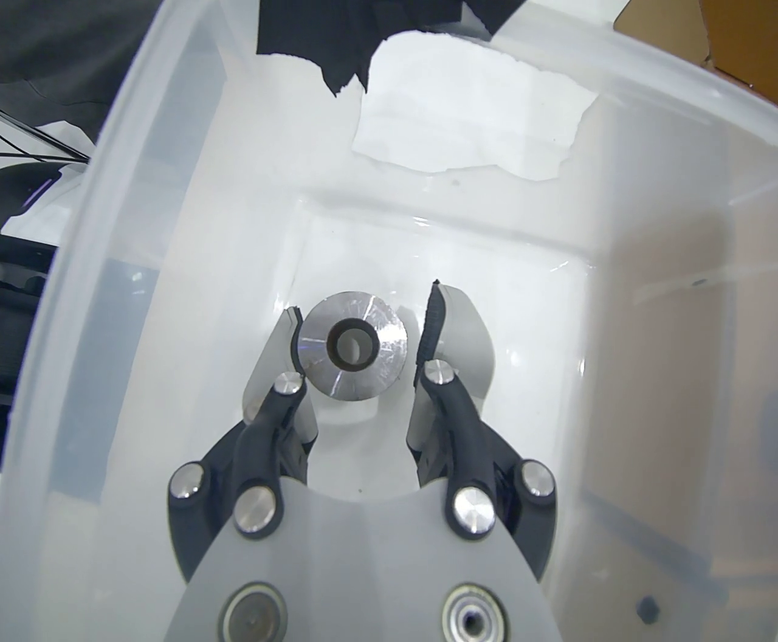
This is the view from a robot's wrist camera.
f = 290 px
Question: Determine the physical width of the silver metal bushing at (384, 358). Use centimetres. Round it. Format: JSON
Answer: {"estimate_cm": 4}

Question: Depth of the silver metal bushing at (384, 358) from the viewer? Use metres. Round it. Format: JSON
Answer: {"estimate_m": 0.10}

